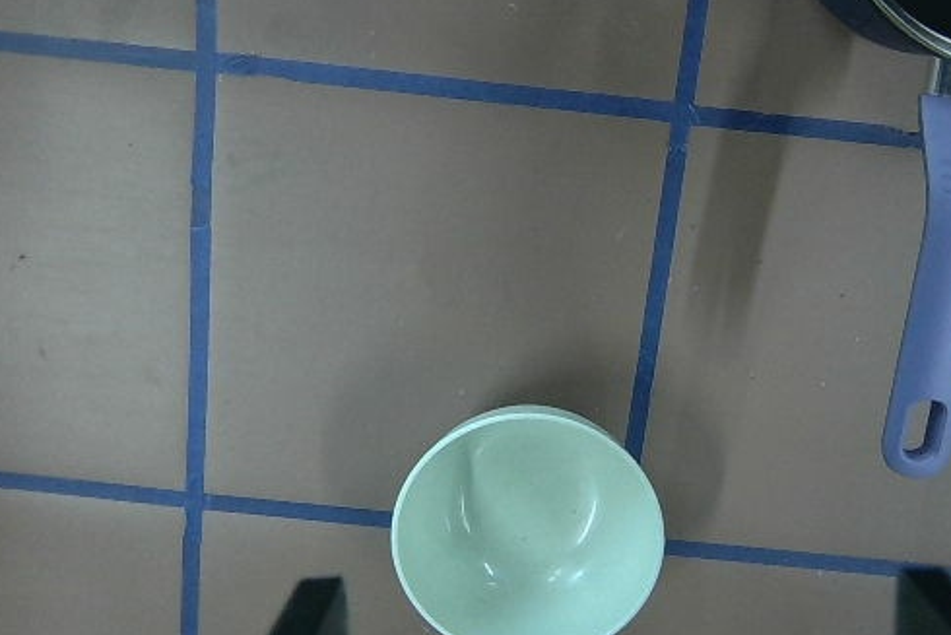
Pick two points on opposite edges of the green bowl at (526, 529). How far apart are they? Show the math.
Physical size ≈ 13.0 cm
Edges: (431, 622), (624, 451)
Size in pixels = √((624 − 431)² + (622 − 451)²) = 258 px
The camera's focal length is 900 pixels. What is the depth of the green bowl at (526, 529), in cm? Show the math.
Depth = focal length × physical size / size in pixels = 900 × 13.0 / 258 = 45.3 cm
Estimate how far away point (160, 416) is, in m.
0.488
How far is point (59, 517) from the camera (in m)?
0.502
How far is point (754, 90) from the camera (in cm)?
44.4
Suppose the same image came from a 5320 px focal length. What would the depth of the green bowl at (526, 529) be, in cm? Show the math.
Depth = focal length × physical size / size in pixels = 5320 × 13.0 / 258 = 268.1 cm
